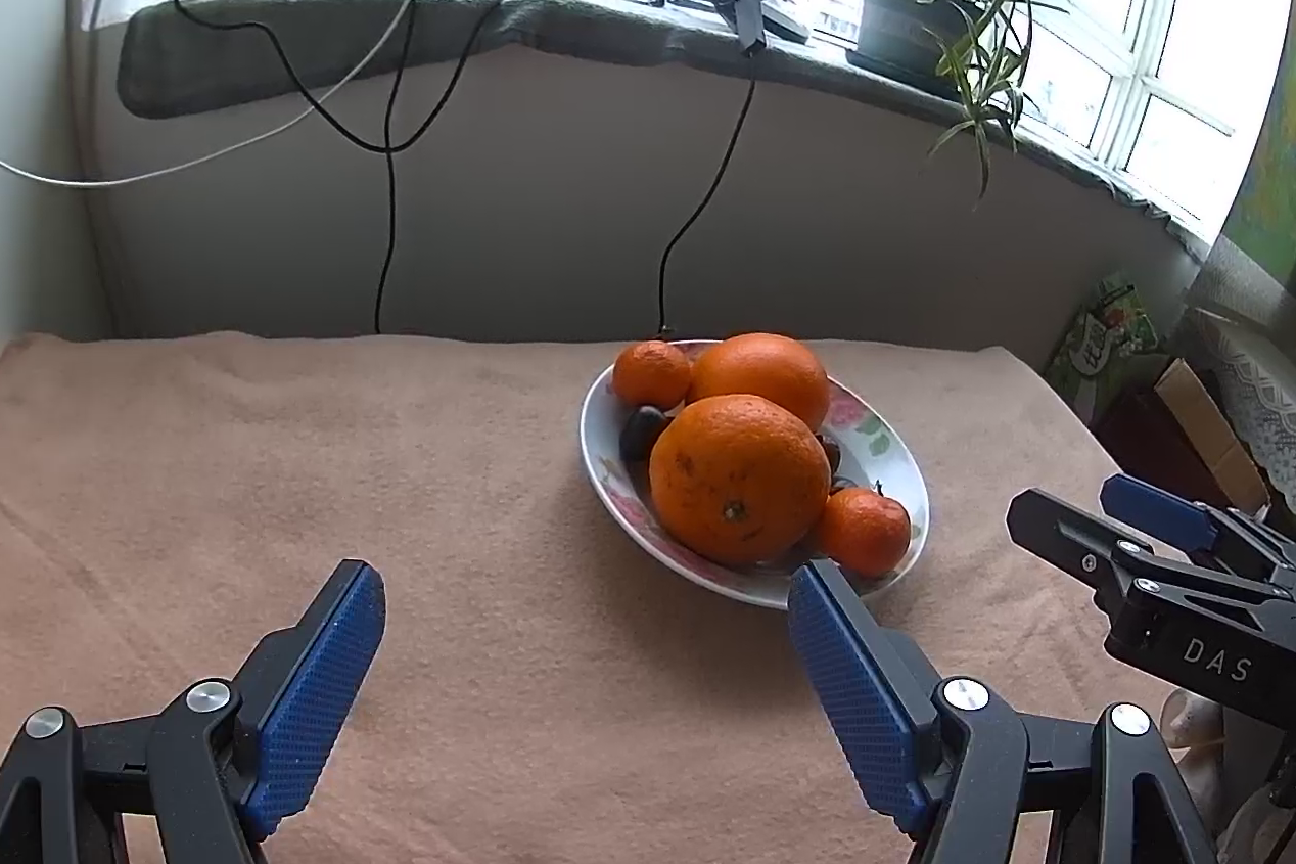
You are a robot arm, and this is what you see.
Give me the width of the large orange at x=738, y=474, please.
6.9 centimeters
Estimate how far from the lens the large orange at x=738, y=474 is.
22.8 centimeters
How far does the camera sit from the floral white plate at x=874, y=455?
31.3 centimeters
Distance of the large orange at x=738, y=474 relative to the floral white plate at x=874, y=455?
13.0 centimeters
